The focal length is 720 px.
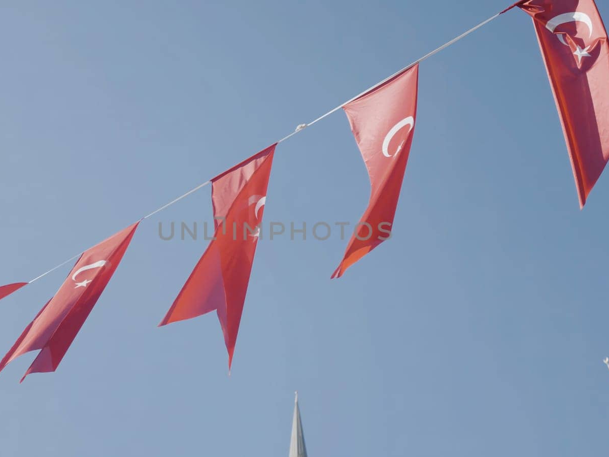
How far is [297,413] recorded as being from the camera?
68908mm

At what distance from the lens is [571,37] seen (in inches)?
385

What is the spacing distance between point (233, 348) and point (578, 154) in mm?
4916

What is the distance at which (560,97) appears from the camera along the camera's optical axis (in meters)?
9.30

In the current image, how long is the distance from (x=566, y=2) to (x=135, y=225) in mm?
7324

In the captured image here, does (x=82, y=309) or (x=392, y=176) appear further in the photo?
(x=82, y=309)

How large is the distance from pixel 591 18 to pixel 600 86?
115cm

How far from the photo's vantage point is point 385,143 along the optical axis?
969 cm

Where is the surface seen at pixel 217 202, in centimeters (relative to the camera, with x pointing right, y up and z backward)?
(-127, 38, -1060)

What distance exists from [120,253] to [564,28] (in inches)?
289

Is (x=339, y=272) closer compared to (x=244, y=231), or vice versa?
(x=339, y=272)

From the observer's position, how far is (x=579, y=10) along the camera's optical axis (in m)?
9.95

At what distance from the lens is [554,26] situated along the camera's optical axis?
9903 millimetres

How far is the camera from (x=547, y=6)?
33.1ft

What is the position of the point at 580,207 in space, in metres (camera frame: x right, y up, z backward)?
(3.06, 0.23, -8.15)

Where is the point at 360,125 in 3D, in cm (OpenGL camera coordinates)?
(78, 145, -1020)

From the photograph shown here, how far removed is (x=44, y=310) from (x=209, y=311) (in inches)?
135

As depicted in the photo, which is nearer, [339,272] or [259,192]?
[339,272]

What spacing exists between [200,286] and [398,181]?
3.15 m

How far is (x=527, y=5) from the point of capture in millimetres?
10165

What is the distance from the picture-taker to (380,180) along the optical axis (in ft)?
30.7
